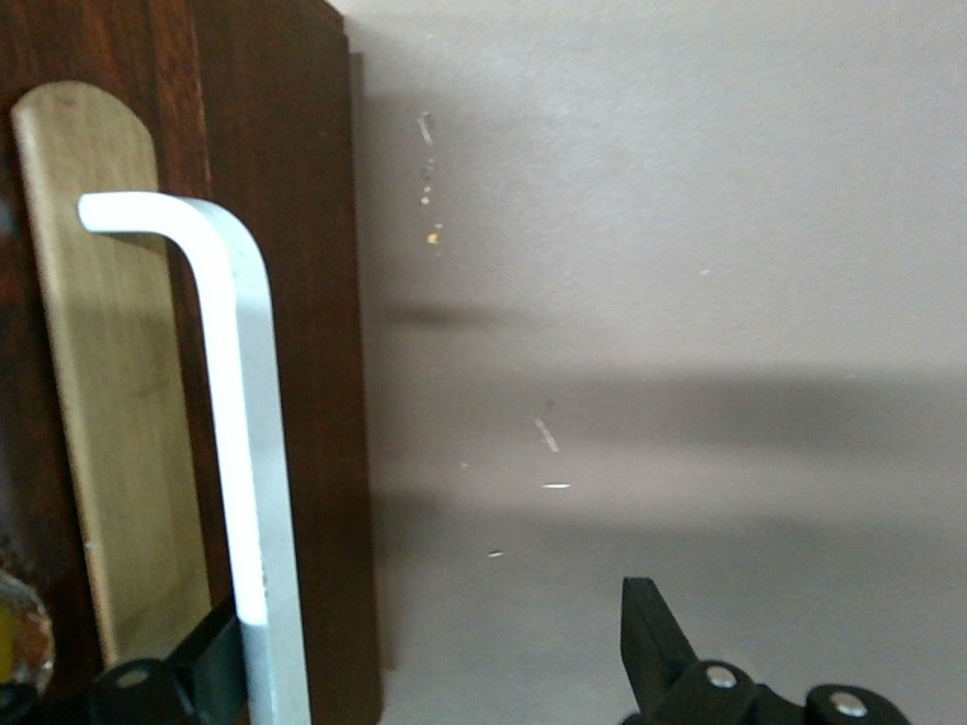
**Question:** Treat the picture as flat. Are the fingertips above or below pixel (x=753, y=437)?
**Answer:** below

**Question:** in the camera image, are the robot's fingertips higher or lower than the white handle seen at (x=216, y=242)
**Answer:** lower

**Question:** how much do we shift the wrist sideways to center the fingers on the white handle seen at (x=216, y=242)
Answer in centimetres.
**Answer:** left 4.2

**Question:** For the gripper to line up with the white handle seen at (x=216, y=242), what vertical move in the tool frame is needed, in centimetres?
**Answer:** up 9.1

